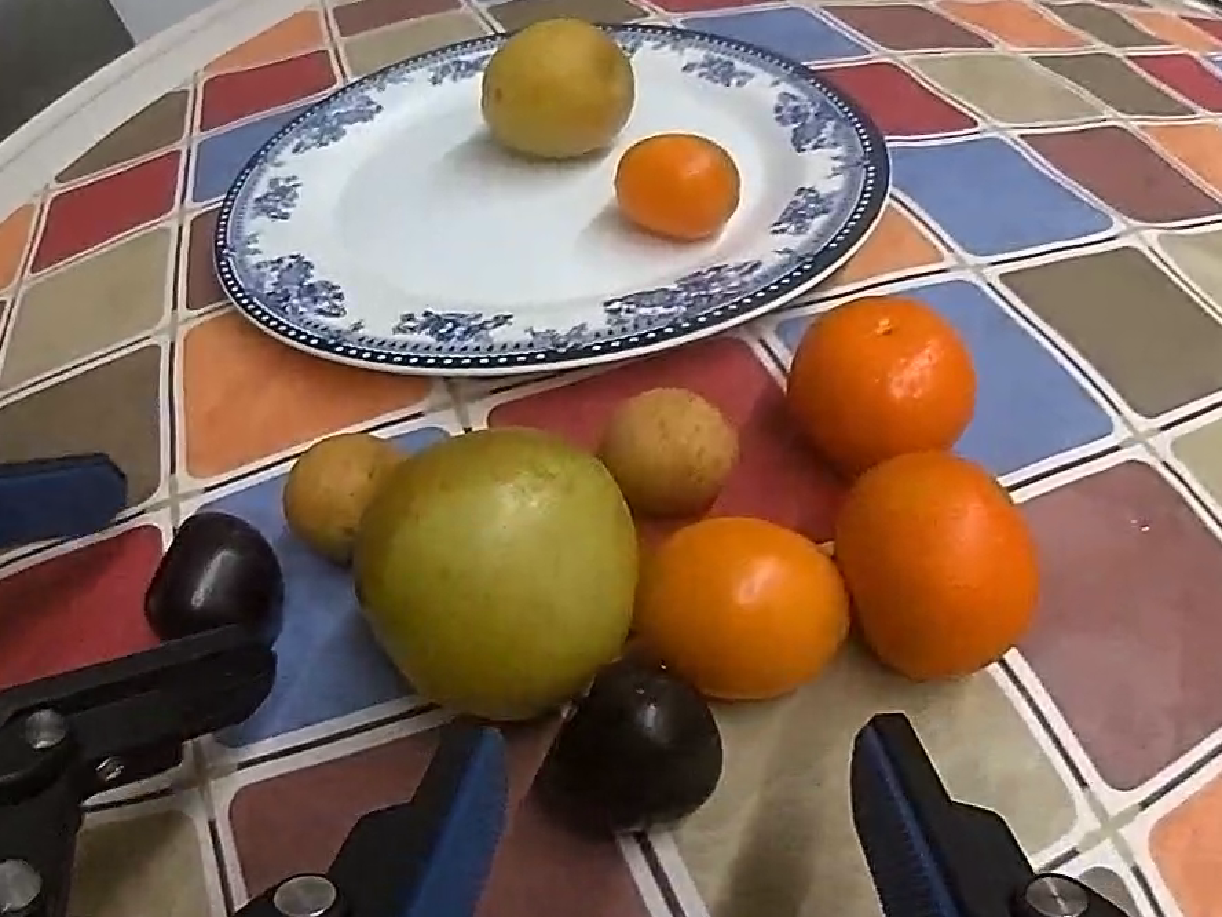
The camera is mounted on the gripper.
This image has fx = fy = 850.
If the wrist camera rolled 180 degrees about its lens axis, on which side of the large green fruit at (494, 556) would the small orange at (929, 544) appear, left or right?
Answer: Left.
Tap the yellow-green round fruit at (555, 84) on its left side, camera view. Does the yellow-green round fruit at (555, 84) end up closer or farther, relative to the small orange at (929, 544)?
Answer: Closer.
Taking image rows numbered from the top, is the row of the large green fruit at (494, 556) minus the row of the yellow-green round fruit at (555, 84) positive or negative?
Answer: Positive.
